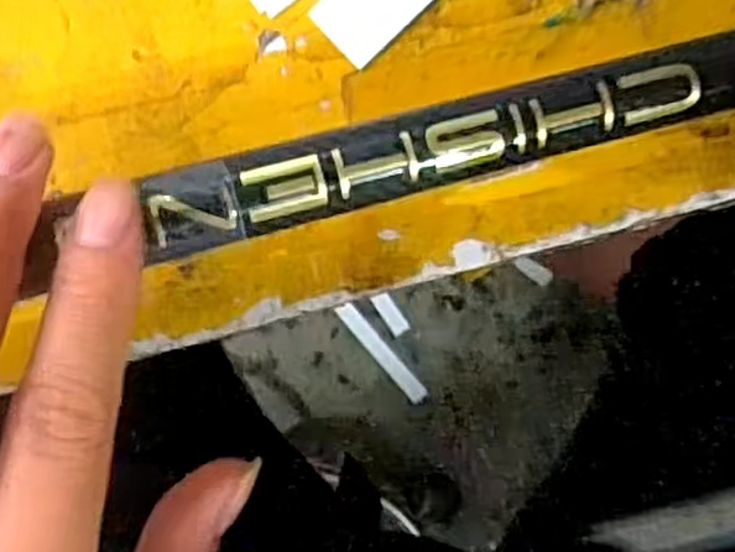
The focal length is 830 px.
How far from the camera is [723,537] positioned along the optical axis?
0.540 feet

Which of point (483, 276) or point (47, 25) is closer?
point (47, 25)

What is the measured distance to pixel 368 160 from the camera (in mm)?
177

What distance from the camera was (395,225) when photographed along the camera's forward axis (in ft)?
0.697

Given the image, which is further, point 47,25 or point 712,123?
point 712,123

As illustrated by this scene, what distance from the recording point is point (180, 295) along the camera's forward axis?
0.203 meters

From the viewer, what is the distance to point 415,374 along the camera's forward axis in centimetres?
95.0

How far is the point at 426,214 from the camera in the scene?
0.214 meters

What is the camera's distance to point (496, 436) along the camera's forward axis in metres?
0.955

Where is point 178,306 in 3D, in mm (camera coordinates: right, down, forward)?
(-47, 7, 202)

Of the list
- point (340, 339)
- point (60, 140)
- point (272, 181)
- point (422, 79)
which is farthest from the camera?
point (340, 339)

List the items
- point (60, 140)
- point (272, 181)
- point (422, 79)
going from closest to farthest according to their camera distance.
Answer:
point (272, 181), point (60, 140), point (422, 79)

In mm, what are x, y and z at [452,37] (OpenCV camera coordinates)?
(21, -62, 218)

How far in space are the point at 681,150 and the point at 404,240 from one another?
75 mm

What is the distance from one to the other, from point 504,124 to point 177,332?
3.55 inches

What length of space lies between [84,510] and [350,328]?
79.8cm

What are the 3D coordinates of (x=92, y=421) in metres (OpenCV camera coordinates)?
(-0.049, 0.026, 0.146)

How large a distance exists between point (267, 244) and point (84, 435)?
76 millimetres

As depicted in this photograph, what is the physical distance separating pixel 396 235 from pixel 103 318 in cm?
8.6

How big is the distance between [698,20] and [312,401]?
75.5 cm

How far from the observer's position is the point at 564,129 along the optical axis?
0.187 m

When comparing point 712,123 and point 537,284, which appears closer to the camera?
point 712,123

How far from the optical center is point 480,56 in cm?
21.9
